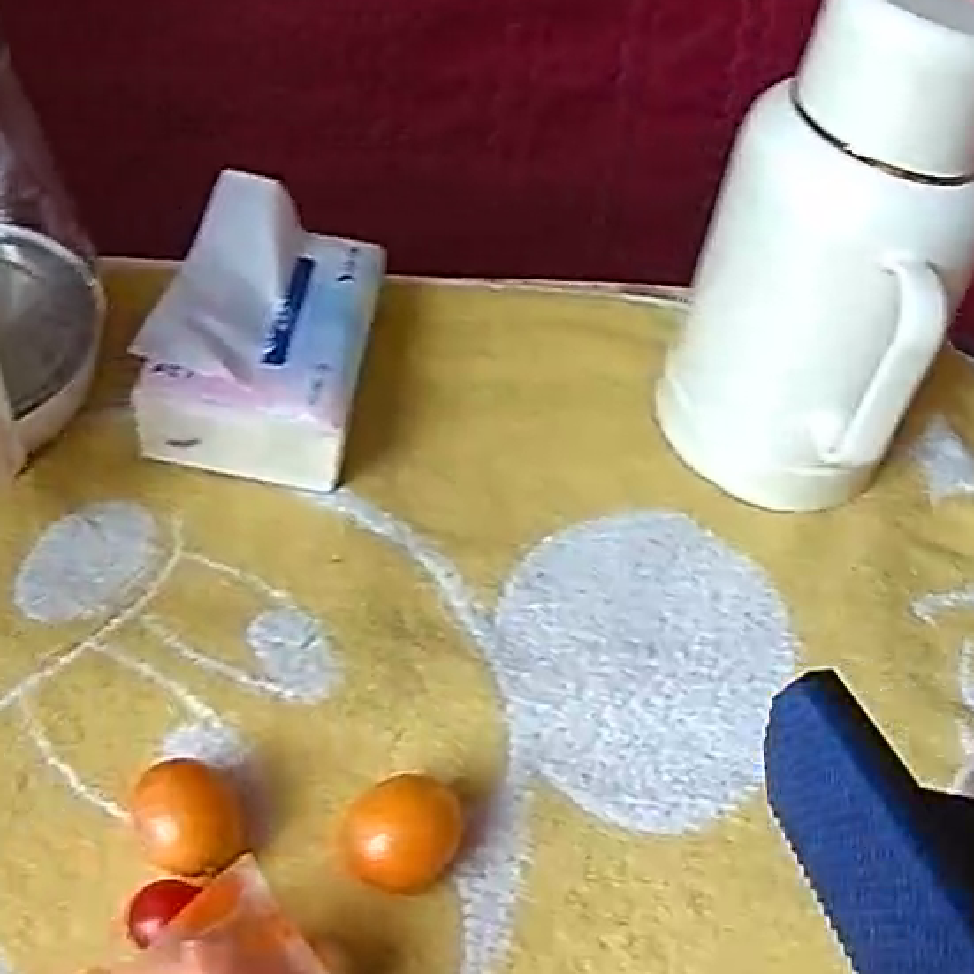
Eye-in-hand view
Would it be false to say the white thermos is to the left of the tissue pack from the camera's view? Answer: Yes
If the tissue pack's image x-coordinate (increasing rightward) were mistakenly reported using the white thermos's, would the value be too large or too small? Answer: Too large
